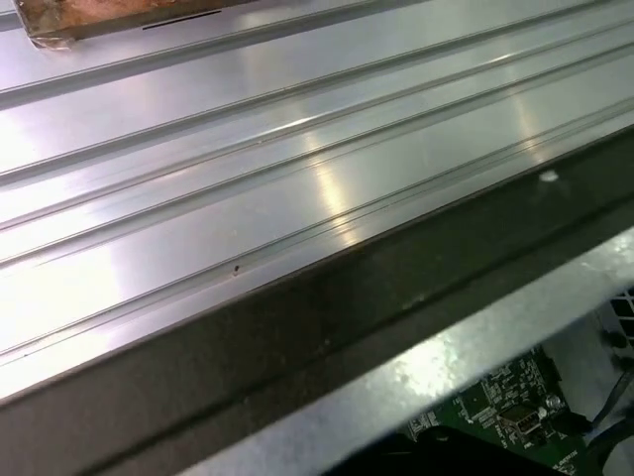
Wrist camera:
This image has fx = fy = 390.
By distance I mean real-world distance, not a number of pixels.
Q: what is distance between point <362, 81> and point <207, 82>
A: The straight-line distance between point <362, 81> and point <207, 82> is 9.2 cm.
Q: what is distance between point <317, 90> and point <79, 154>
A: The straight-line distance between point <317, 90> and point <79, 154> is 13.4 cm.
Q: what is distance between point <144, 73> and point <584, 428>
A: The straight-line distance between point <144, 73> and point <584, 428> is 29.8 cm.
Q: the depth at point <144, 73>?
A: In this image, the depth of point <144, 73> is roughly 21.0 cm.
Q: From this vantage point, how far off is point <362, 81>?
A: In this image, the depth of point <362, 81> is roughly 24.1 cm.
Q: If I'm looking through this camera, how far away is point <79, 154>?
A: Point <79, 154> has a depth from the camera of 19.8 cm.
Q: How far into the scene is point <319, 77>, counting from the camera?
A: As far as I can tell, point <319, 77> is 23.4 cm from the camera.
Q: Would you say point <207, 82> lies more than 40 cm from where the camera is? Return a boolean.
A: false
